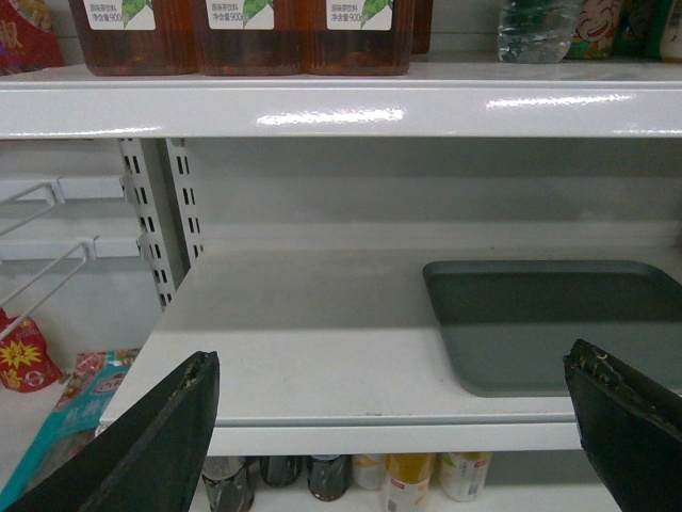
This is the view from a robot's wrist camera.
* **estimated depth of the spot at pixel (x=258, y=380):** 44.7 cm
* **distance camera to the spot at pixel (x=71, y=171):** 60.6 cm
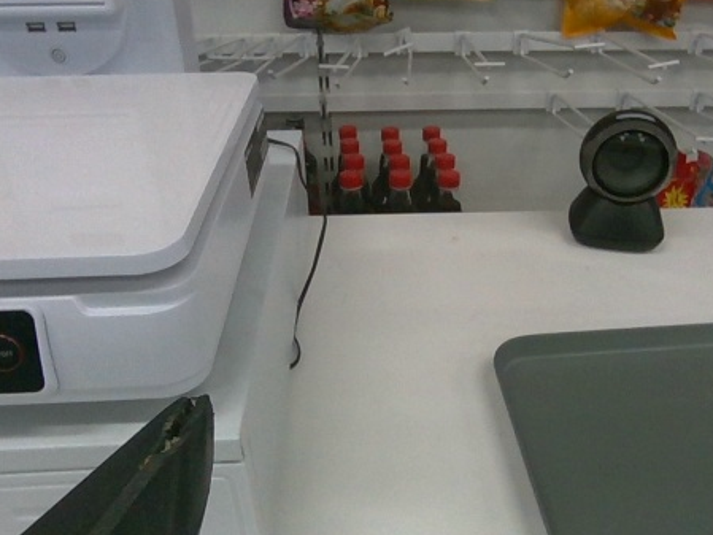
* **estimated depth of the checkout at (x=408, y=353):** 50.8 cm
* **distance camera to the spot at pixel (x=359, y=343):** 52.1 cm
